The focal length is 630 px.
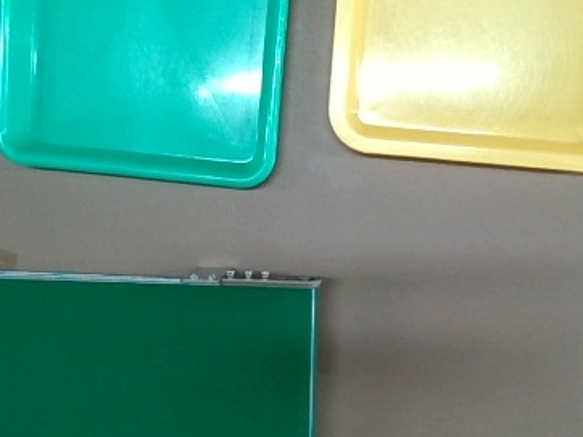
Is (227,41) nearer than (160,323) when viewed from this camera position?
No

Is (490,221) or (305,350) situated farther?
(490,221)

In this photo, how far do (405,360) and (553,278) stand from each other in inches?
6.18

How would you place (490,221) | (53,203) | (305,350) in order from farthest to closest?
(53,203)
(490,221)
(305,350)

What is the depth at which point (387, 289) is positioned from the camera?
57.2 centimetres

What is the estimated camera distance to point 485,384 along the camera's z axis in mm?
570

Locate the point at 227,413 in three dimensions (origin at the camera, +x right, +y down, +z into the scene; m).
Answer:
(-0.053, 0.166, 0.529)

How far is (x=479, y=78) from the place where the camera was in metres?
0.54

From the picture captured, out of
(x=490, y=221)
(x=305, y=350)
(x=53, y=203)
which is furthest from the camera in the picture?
(x=53, y=203)

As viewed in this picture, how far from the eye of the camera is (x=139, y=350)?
1.746ft

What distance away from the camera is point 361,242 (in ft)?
1.87

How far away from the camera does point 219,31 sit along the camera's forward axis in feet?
1.86

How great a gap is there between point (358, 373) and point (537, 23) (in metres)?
0.35

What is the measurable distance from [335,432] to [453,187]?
0.849 feet

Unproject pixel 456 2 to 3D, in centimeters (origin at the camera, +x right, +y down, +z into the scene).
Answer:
(14.5, -18.9, 54.1)

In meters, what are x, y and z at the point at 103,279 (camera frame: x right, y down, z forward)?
(-0.155, 0.051, 0.532)

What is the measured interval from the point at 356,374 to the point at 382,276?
98 millimetres

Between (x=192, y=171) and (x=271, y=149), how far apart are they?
7.3 centimetres

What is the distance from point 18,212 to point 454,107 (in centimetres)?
41.6

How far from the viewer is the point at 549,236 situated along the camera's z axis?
21.66 inches

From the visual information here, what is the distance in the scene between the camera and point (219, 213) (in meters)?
0.58

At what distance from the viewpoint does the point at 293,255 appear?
58.0 cm
